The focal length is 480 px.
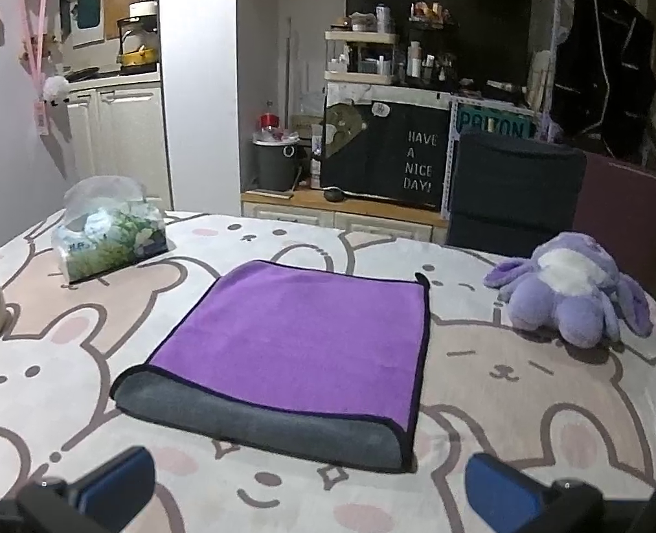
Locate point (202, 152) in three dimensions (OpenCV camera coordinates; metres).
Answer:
(-0.648, -0.612, 2.433)

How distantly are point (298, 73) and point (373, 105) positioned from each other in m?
0.626

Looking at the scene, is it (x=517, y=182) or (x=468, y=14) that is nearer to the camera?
(x=517, y=182)

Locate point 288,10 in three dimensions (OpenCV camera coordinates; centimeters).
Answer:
(-20.4, -144.3, 242.2)

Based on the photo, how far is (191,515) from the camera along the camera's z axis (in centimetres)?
33.7

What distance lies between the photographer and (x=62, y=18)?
271.2 cm

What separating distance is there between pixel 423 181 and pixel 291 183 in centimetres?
68.3

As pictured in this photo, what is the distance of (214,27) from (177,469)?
2.233 meters

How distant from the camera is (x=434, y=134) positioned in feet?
7.141

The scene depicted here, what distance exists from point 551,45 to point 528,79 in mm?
465

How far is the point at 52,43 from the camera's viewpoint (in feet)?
3.628

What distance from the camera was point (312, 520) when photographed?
1.122 feet

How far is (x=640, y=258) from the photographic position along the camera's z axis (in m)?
1.824

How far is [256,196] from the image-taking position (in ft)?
8.132

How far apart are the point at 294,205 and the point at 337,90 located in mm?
623

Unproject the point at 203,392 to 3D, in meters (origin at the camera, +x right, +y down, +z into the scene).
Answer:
(-0.122, 0.121, 0.448)

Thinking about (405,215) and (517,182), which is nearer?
(517,182)

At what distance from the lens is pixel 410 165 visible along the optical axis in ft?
7.480

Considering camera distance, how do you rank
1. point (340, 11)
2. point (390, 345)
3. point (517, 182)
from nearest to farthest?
point (390, 345)
point (517, 182)
point (340, 11)

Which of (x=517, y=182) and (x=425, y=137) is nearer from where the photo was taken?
(x=517, y=182)

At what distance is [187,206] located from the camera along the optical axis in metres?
2.613

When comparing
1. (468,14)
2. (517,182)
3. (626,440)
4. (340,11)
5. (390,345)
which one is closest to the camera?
(626,440)

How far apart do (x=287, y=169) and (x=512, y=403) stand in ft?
6.997
